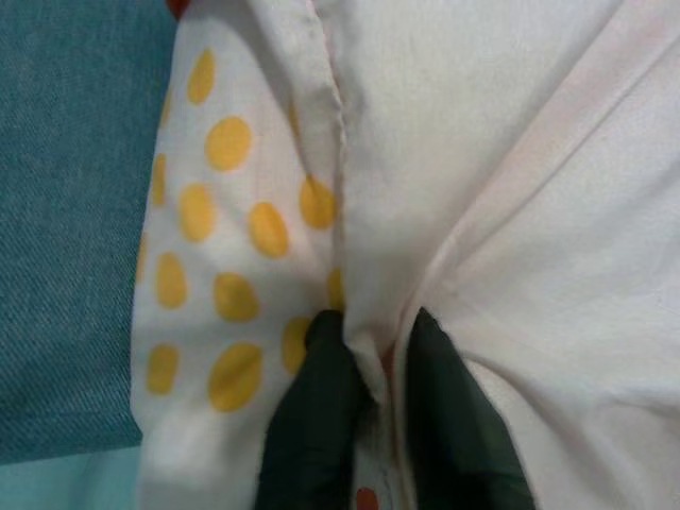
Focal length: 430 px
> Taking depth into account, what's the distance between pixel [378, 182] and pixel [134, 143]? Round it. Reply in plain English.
Somewhere around 15 cm.
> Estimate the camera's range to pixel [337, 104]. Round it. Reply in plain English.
Roughly 9 cm from the viewpoint.
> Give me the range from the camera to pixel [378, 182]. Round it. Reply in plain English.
I'd say 9 cm.
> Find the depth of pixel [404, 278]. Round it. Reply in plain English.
Close to 9 cm.
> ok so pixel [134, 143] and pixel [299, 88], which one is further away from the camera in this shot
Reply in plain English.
Pixel [134, 143], it's more distant.
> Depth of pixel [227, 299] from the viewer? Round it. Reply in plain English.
Looks like 10 cm.
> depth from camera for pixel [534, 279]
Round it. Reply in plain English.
Estimated at 10 cm.
